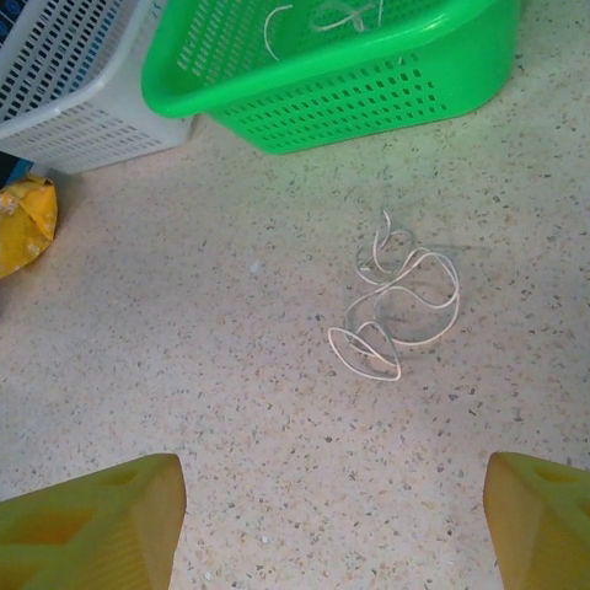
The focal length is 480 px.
Would you say the green basket located at <429, 60> is closer to the viewer than the white basket located at <58, 103>, or farther from the viewer? closer
Are the fingertips left or right of the white basket located at <58, 103> from this viewpoint? right
The white basket located at <58, 103> is the target. Which way does the green basket located at <429, 60> have to move in the image to reach it, right or left? left
